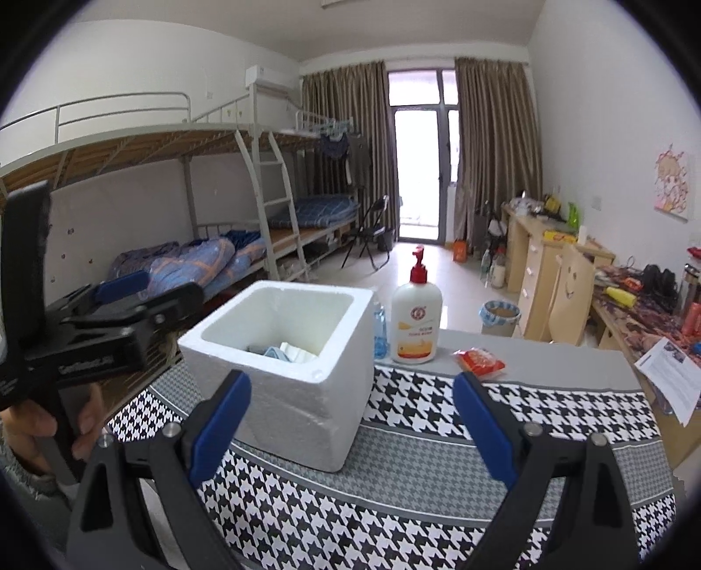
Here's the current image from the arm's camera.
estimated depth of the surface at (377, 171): 3.4 metres.
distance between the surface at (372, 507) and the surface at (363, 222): 3.8 metres.
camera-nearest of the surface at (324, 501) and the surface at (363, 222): The surface at (324, 501).
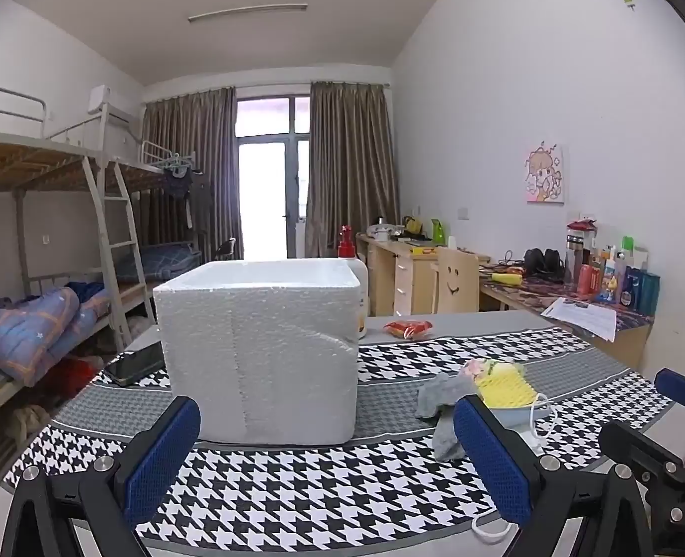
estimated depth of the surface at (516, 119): 1.4 metres.
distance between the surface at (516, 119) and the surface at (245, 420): 1.9 metres.
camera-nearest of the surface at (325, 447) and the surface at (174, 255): The surface at (325, 447).
